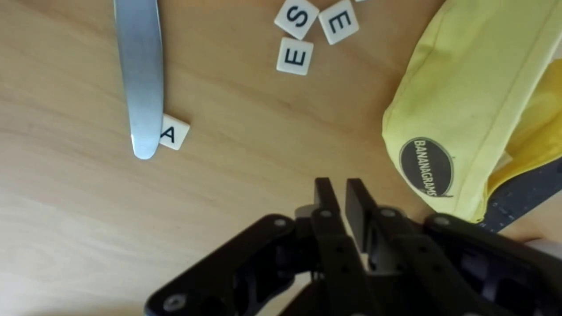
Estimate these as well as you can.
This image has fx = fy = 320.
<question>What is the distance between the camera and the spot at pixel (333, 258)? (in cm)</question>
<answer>9.3</answer>
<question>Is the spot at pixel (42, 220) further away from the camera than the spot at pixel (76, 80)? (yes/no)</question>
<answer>Yes</answer>
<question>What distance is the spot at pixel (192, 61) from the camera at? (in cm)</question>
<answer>18.4</answer>
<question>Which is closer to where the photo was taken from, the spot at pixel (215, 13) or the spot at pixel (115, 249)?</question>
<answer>spot at pixel (215, 13)</answer>
